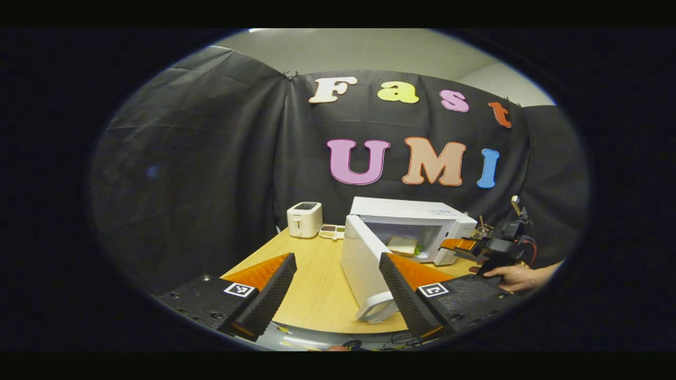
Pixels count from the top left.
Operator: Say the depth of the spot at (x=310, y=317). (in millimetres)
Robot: The depth is 301mm.
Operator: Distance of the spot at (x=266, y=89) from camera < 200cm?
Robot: Yes.
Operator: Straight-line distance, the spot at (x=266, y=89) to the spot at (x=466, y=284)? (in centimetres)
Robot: It's about 102.2cm.
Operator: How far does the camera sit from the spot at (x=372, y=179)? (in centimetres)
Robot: Its depth is about 81.7cm.
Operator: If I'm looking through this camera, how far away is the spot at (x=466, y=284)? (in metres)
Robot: Looks like 0.061m.
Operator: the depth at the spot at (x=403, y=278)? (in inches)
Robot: Looks like 3.6in.
